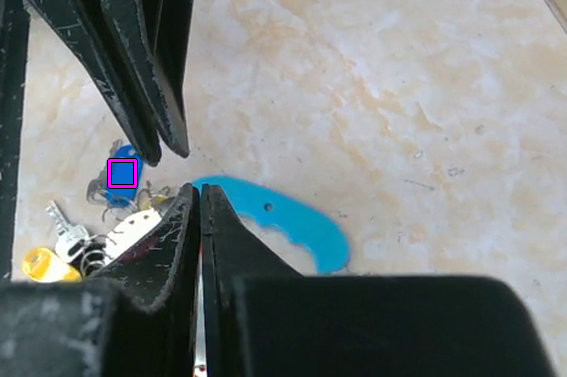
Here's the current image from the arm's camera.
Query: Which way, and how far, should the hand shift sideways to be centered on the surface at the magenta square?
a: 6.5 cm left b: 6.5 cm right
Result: a
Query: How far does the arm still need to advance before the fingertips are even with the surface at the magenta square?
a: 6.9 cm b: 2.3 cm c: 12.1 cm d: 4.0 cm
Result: c
